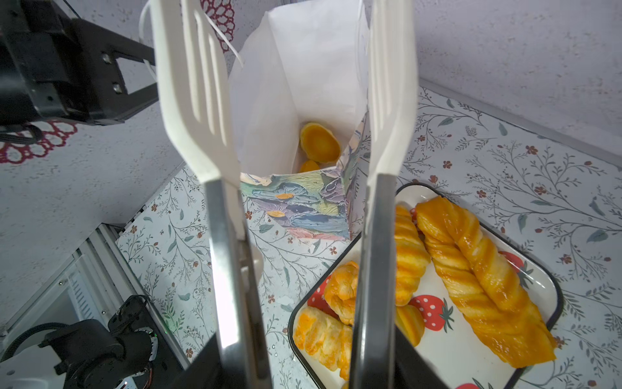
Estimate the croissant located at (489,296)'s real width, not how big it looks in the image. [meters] I'd say 0.093 m.
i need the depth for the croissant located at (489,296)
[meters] Somewhere near 0.313 m.
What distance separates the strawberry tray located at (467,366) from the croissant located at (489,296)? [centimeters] 9.9 cm
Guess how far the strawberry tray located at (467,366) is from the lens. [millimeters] Looks like 311 mm.
